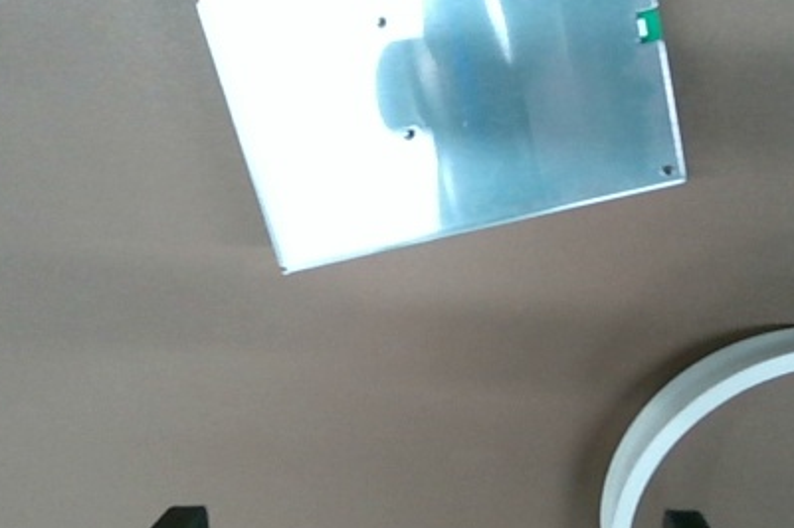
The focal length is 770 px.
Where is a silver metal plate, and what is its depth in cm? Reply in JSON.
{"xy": [438, 76], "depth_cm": 22.6}
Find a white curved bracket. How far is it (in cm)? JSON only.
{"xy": [686, 402], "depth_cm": 27.5}
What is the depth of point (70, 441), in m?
0.30
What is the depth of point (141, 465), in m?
0.31
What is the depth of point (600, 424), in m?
0.30
